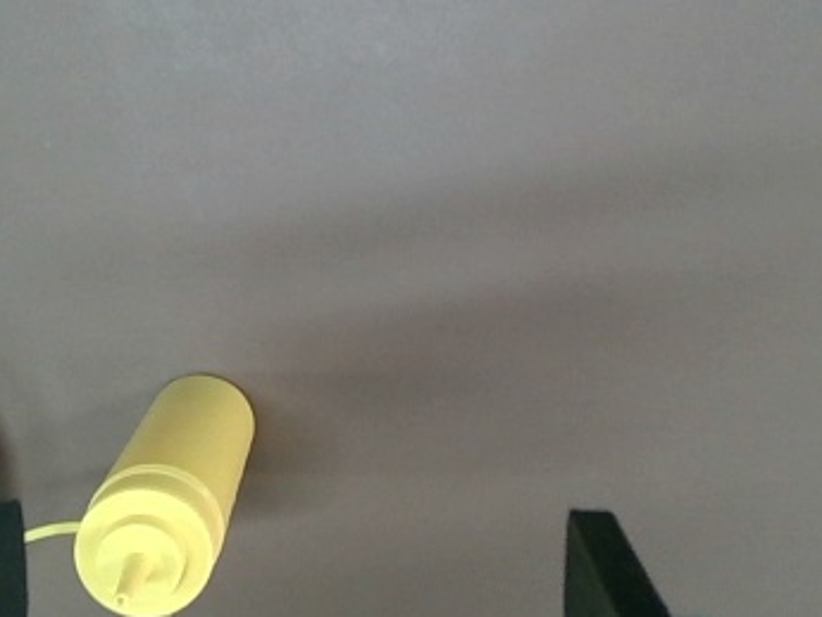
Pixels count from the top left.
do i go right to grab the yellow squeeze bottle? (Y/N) N.
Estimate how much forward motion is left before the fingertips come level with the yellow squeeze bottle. About 0.231 m along the axis.
